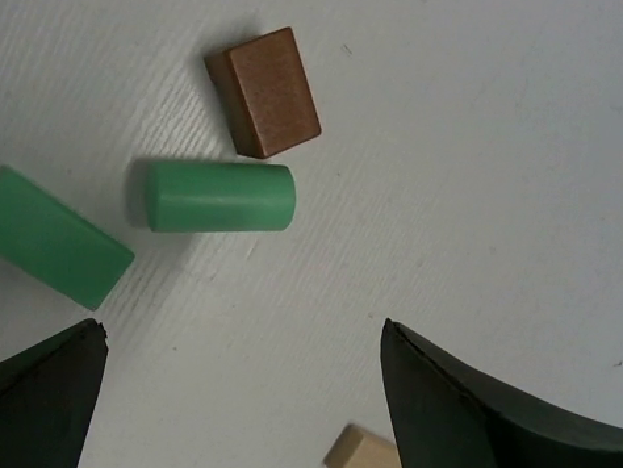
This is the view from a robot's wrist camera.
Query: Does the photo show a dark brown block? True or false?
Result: True
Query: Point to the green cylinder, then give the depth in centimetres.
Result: (x=221, y=196), 20.9 centimetres
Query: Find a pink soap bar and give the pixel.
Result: I can't spot any pink soap bar.
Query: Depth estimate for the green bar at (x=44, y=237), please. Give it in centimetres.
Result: Estimated at 20.1 centimetres.
